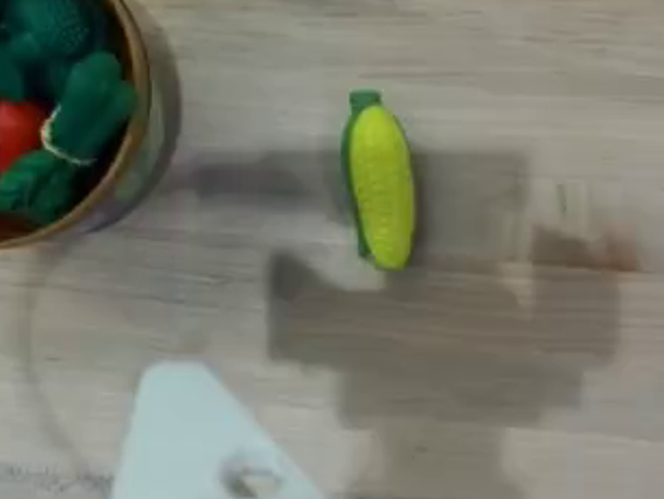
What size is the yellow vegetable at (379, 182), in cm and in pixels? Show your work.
Actual size: about 9.3 cm
Edges: (368, 92), (390, 267)
Apparent size = sqrt((390 - 368)^2 + (267 - 92)^2) = 176 px
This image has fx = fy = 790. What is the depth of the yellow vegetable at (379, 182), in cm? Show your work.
Depth = focal length * actual size / apparent size = 790 * 9.3 / 176 = 41.7 cm
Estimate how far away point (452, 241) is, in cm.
44.3
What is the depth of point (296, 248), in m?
0.443
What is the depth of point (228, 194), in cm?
44.4
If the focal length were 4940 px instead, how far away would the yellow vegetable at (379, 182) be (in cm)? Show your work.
Depth = focal length * actual size / apparent size = 4940 * 9.3 / 176 = 261.0 cm
